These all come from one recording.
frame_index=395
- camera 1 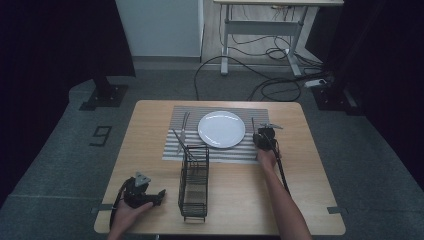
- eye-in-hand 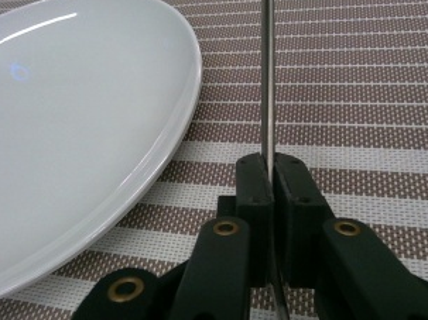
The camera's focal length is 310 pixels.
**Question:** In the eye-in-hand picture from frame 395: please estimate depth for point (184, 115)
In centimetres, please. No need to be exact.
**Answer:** approximately 13 cm

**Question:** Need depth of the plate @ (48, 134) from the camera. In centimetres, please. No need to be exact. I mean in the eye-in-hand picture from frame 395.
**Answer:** approximately 17 cm

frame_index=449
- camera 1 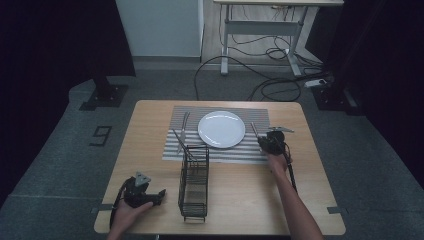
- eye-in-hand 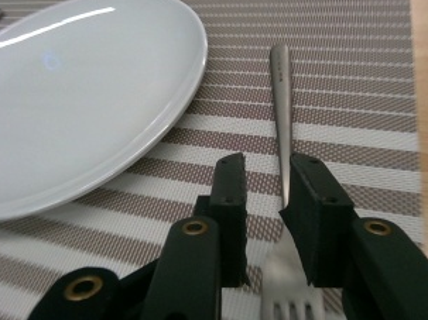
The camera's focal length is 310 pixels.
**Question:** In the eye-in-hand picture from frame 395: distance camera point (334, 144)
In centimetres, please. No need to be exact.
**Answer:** approximately 13 cm

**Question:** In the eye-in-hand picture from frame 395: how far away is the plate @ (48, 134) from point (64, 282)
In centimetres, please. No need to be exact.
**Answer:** approximately 8 cm

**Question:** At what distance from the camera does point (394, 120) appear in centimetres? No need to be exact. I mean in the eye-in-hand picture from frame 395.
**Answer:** approximately 13 cm

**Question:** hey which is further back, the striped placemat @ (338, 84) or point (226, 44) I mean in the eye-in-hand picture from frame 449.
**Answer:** point (226, 44)

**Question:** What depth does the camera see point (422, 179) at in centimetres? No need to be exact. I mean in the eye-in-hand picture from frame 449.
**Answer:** approximately 13 cm

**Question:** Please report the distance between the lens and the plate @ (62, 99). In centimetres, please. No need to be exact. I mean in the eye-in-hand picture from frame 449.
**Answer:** approximately 22 cm

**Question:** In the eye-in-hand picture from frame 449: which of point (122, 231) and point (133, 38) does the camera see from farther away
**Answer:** point (133, 38)

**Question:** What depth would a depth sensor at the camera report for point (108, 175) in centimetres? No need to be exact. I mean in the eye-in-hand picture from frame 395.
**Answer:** approximately 14 cm

